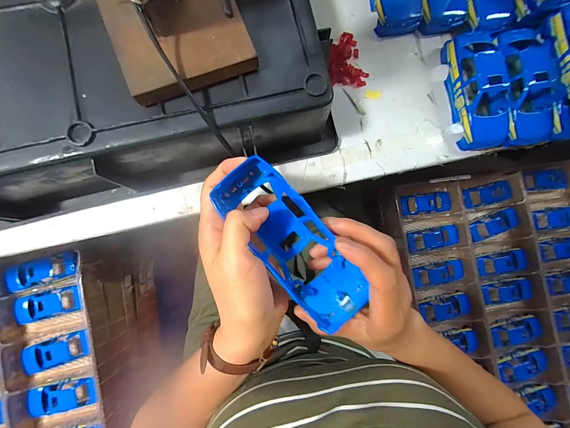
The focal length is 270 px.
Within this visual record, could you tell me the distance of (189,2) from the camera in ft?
0.70

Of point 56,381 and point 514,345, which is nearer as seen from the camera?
point 56,381

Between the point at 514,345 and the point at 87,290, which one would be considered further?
the point at 514,345

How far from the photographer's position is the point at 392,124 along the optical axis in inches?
12.77

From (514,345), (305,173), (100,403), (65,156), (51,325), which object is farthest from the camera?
(514,345)

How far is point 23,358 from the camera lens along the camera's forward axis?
1.582 ft

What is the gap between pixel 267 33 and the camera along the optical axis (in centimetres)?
23.3

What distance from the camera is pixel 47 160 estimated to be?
0.689 ft

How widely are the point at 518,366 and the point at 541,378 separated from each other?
0.10 meters

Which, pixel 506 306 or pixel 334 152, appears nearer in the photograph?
pixel 334 152

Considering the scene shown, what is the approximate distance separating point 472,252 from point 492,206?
149 millimetres

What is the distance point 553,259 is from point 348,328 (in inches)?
29.03

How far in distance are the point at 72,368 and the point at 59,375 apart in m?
0.02

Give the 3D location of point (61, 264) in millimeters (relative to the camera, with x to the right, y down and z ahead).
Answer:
(-423, 95, 513)

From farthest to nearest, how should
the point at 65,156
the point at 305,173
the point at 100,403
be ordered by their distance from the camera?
the point at 100,403
the point at 305,173
the point at 65,156

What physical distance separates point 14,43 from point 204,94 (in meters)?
0.16

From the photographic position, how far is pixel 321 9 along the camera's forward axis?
1.071 feet

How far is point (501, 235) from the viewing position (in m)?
0.67

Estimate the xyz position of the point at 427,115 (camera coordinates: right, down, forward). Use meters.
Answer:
(0.172, -0.119, 0.327)

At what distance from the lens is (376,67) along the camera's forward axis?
1.071 feet

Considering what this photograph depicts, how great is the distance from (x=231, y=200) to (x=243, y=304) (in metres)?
0.08

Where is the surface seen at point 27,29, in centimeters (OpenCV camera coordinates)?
(-21.2, -15.2, 22.3)

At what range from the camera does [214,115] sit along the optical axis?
0.22 meters
